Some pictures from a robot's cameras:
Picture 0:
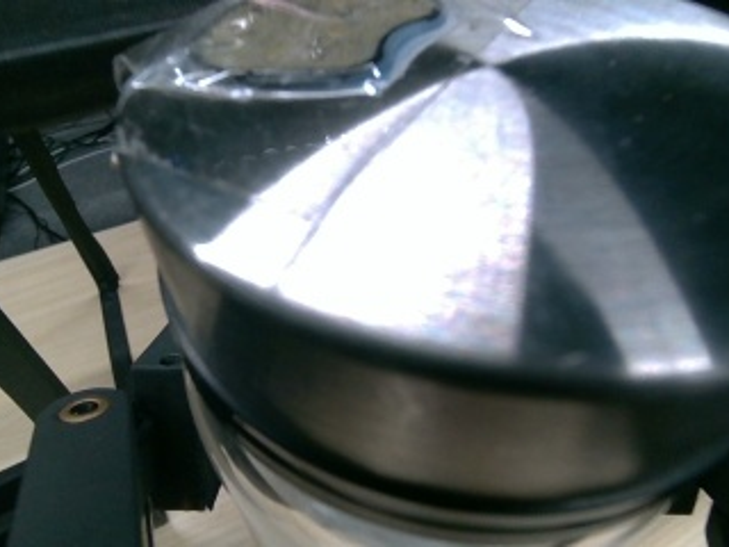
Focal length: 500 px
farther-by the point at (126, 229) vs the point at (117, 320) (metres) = 0.08
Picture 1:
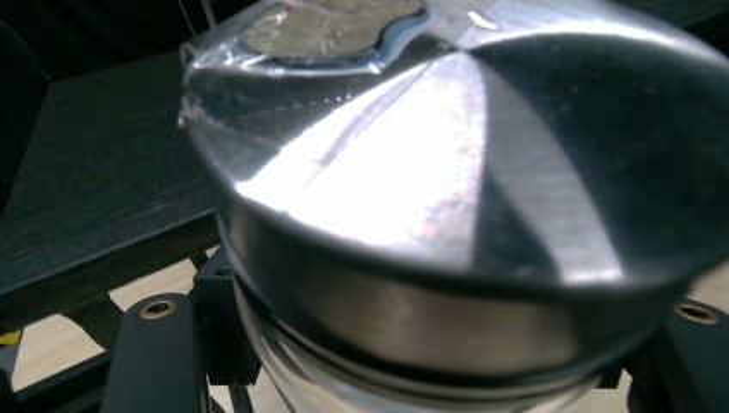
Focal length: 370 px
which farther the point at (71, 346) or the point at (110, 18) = point at (110, 18)
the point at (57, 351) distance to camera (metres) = 0.41
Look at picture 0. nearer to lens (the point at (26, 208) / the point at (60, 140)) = point at (26, 208)
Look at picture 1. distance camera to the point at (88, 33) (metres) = 1.75
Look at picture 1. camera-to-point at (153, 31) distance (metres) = 1.81
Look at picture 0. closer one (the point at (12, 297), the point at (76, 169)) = point at (12, 297)
